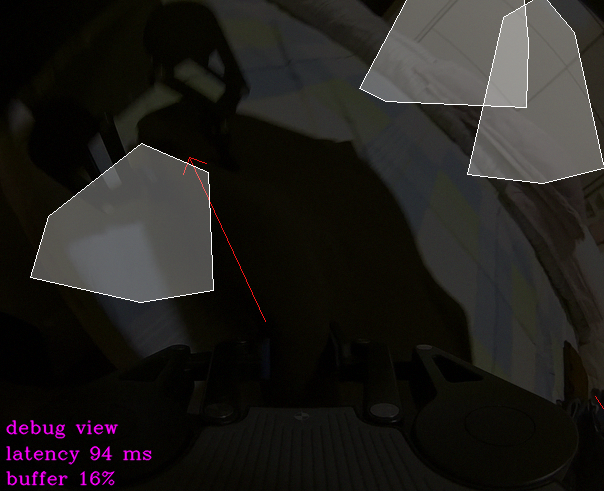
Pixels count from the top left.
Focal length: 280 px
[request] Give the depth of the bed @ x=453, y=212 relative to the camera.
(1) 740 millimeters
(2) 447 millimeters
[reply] 2
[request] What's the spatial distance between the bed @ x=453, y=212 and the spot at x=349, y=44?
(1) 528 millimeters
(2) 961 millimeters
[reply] 1
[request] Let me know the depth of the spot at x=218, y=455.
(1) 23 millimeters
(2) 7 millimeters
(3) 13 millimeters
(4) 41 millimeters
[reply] 4
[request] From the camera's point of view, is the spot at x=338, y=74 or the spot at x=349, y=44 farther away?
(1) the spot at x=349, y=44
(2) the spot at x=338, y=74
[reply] 1
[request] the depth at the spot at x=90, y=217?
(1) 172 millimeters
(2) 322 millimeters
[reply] 1
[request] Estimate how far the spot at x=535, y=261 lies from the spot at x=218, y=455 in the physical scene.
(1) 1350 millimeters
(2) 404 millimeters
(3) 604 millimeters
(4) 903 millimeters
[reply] 4
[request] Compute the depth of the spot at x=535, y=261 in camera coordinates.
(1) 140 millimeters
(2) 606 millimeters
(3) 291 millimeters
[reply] 2
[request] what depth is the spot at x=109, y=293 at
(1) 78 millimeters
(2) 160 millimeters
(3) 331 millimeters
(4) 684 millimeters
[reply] 2
